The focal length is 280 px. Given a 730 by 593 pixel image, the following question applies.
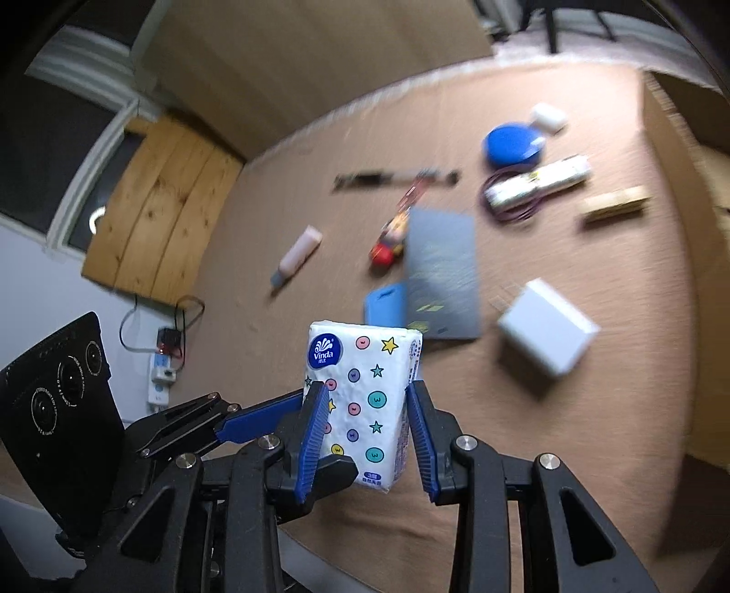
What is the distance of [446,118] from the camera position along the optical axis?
9.15 inches

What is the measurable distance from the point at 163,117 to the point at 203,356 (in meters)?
0.586

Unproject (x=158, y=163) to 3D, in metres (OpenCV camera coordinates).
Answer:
(-0.463, -0.342, 0.429)

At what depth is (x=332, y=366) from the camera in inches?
5.24

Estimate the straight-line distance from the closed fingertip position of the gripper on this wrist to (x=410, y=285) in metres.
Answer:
0.086

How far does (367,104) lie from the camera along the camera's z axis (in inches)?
12.93

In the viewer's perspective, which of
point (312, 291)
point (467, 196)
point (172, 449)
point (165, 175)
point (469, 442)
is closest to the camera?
point (469, 442)

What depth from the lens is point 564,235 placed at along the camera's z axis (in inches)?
5.77

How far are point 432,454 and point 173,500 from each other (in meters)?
0.077

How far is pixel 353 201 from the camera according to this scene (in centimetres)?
27.4

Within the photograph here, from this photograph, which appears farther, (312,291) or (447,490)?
(312,291)

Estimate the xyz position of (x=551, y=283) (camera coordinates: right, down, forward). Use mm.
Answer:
(115, -21, 147)

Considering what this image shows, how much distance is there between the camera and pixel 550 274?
149 mm

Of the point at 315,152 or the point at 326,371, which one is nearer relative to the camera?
the point at 326,371

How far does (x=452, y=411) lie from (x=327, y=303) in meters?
0.146

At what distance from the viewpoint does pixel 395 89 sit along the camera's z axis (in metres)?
0.305

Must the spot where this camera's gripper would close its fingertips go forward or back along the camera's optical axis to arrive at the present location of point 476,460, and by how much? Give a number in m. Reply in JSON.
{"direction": "back", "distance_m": 0.058}

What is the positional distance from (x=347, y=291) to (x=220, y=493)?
19.8 centimetres

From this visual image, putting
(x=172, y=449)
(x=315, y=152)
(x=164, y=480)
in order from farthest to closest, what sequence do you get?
(x=315, y=152) → (x=172, y=449) → (x=164, y=480)

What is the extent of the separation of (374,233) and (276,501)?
0.222 meters

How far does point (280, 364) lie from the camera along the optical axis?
274 mm

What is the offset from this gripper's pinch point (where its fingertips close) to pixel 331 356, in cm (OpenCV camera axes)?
(-1.8, -1.7, 0.5)

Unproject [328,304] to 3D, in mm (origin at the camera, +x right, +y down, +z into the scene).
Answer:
(-34, -11, 254)

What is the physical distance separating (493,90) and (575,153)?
0.131m

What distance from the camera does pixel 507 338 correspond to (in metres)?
0.157

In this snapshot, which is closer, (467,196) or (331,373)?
(331,373)

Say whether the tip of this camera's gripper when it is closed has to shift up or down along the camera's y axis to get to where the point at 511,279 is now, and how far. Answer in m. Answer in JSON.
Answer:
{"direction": "up", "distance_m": 0.060}
